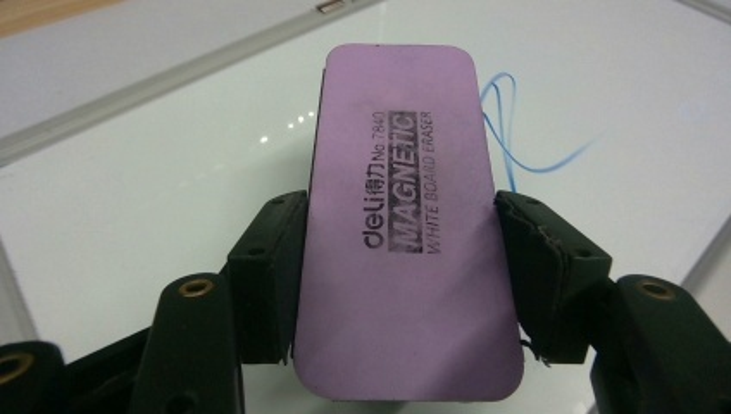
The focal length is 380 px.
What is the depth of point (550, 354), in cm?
7.3
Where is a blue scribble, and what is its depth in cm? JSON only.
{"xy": [504, 78], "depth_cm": 22.0}
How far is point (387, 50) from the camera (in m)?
0.12
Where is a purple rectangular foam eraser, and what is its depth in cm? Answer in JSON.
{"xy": [407, 337], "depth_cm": 7.9}
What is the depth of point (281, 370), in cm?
13.0
